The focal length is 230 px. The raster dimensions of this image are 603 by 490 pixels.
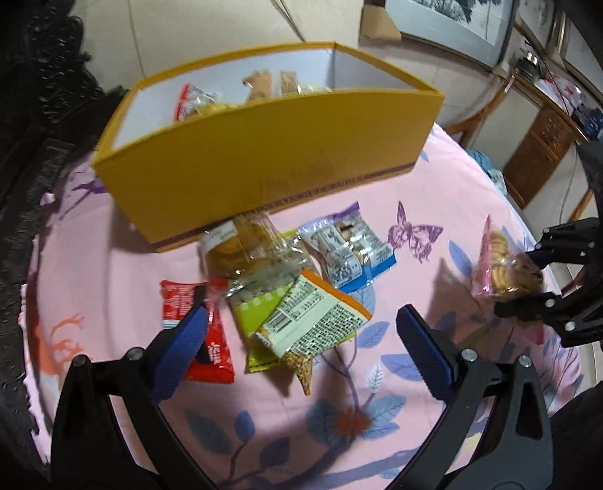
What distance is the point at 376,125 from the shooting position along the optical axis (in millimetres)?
185

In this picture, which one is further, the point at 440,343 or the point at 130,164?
the point at 130,164

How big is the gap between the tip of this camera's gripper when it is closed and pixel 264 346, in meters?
0.05

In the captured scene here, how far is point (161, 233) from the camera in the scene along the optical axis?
18.4 cm

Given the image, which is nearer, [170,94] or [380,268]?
[380,268]

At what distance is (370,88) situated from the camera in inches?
10.87

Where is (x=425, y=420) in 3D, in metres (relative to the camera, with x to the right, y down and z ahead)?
(0.103, 0.150, 0.127)

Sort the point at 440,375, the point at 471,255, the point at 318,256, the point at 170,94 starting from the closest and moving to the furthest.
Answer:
the point at 440,375 → the point at 318,256 → the point at 471,255 → the point at 170,94

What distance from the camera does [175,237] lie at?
19.7 centimetres

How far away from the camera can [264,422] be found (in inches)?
5.18

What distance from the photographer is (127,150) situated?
11.0 cm

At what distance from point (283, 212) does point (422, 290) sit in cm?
15.5

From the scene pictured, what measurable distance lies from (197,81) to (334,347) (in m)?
0.38

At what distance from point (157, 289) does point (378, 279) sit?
20.5cm

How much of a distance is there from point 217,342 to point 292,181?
0.15m

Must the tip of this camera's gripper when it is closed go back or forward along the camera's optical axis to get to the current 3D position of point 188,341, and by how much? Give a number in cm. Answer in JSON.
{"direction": "back", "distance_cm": 4.6}

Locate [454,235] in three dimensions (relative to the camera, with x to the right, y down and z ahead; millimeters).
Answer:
(178, -6, 228)

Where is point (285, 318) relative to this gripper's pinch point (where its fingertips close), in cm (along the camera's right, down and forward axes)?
(-0.9, 1.4, 0.7)

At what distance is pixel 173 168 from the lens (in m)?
0.14

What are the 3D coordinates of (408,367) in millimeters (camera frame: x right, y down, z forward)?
(88, 105, 154)

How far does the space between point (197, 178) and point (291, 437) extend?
207mm

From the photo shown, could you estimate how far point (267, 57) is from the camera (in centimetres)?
27.1

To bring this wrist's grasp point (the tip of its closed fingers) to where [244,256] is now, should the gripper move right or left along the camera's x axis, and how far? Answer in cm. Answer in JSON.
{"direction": "left", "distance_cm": 4.1}

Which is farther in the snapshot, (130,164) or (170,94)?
(170,94)

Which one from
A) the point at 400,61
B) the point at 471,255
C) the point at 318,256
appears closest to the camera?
the point at 318,256

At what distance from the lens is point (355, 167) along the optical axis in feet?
0.74

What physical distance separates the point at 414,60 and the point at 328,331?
2.375 ft
